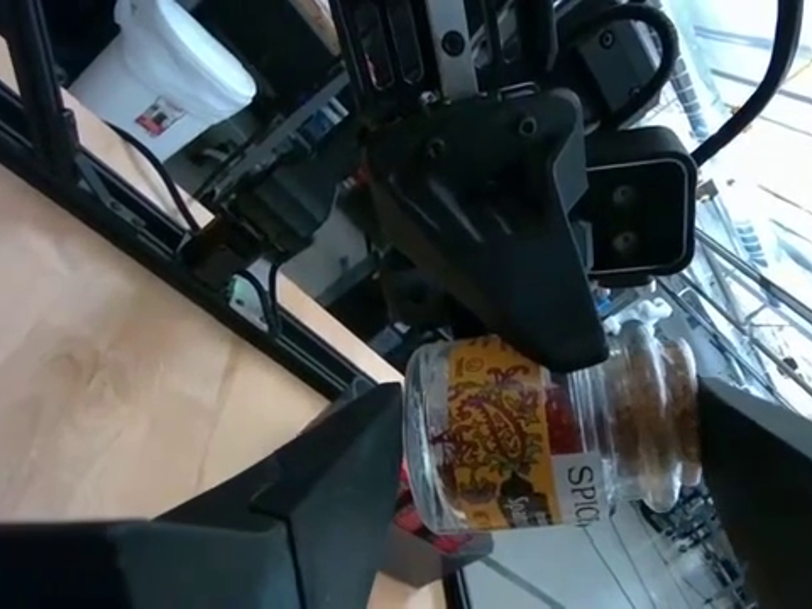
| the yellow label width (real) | 2 centimeters |
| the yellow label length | 4 centimeters |
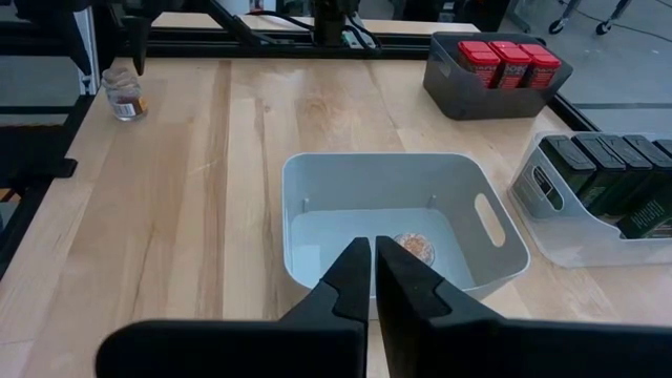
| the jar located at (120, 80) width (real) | 4 centimeters |
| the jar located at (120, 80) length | 7 centimeters |
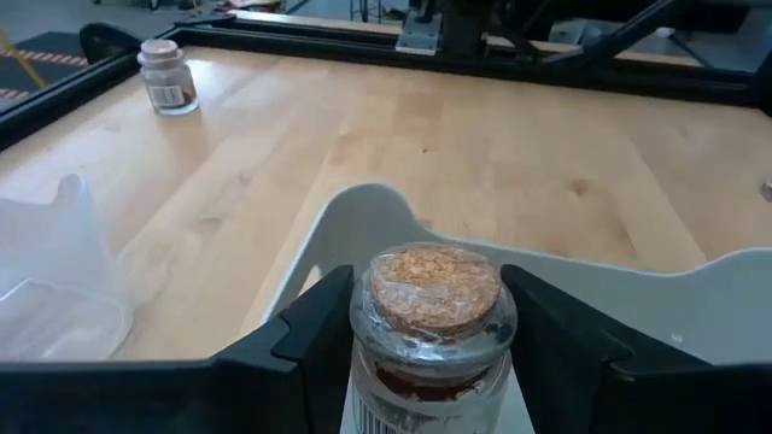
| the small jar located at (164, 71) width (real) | 4 centimeters |
